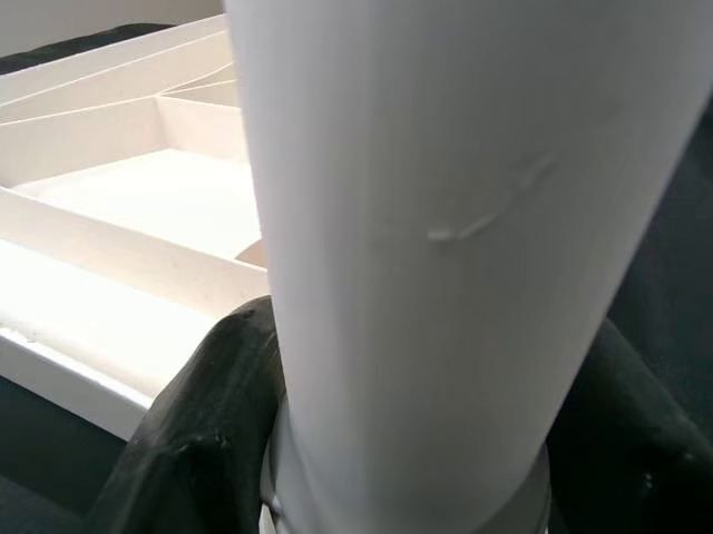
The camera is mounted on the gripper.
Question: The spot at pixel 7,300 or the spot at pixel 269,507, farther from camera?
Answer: the spot at pixel 7,300

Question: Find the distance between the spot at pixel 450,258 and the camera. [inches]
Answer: 1.9 inches

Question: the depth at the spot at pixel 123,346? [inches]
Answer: 5.4 inches

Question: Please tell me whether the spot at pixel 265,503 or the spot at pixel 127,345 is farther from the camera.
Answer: the spot at pixel 127,345

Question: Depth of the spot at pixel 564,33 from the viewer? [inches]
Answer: 1.5 inches

